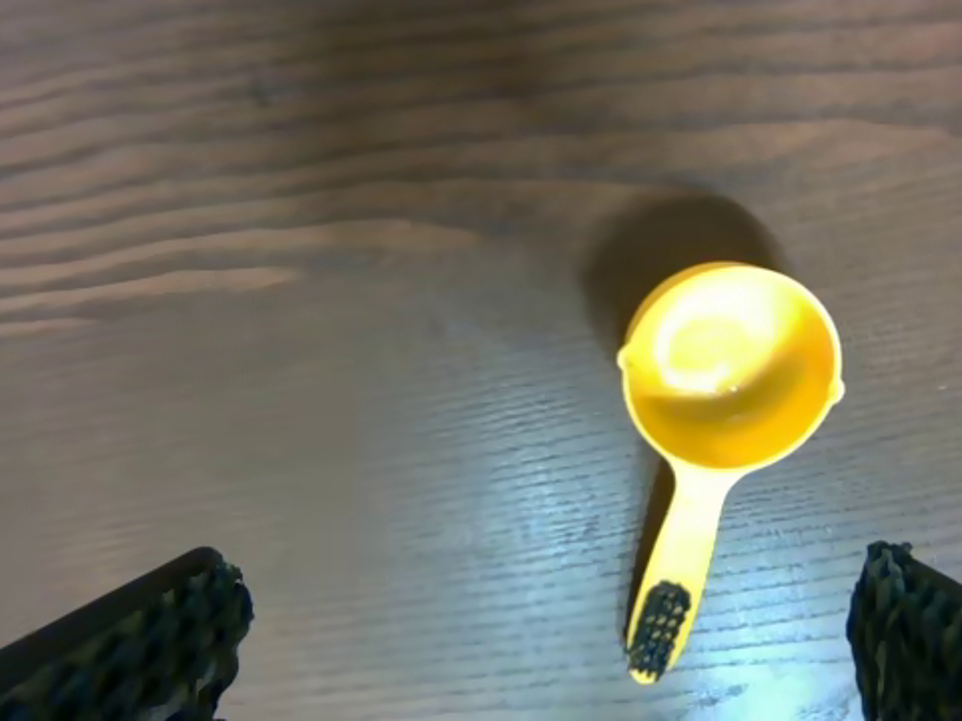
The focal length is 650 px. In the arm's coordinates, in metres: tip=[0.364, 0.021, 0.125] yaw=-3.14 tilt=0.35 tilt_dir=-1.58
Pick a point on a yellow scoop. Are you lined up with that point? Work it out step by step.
Yellow scoop: pixel (730, 353)
Going straight down, the gripper lands at: (550, 416)
Error right in the picture: about 0.061 m
Error up in the picture: about 0.023 m
Picture right, in the arm's axes = (cos(yaw), sin(yaw)) = (cos(-3.14), sin(-3.14)) = (-1.000, -0.002)
Picture up, in the arm's axes = (-sin(yaw), cos(yaw)) = (0.002, -1.000)
Move = error right * picture right + error up * picture up = 0.061 * (-1.000, -0.002) + 0.023 * (0.002, -1.000) = (-0.061, -0.023) m
Goal = tip + move = (0.364, 0.021) + (-0.061, -0.023) = (0.303, -0.002) m
Length of the move = sqrt((-0.061)^2 + (-0.023)^2) = 0.065 m
Lined up (within 0.02 m)? 0.065 >= 0.02, so no
